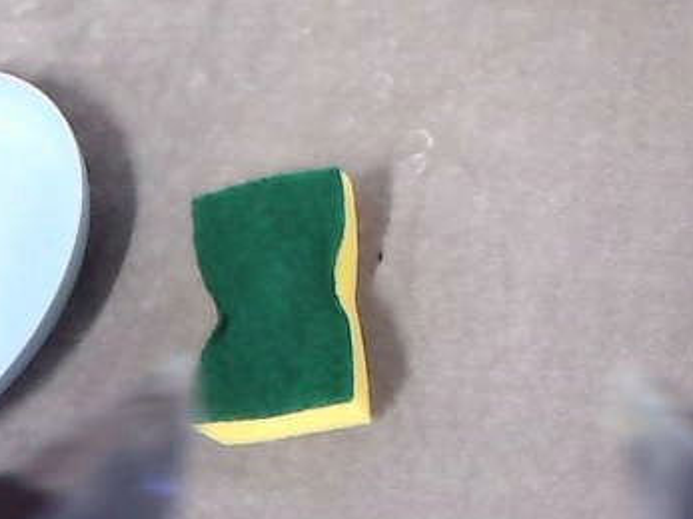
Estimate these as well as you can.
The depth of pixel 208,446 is 0.375 m.
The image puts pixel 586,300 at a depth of 0.343 m.
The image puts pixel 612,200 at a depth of 0.353 m.
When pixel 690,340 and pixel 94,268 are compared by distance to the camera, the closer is pixel 690,340.
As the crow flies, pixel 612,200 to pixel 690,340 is 0.064 m.
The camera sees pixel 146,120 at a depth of 0.454 m.
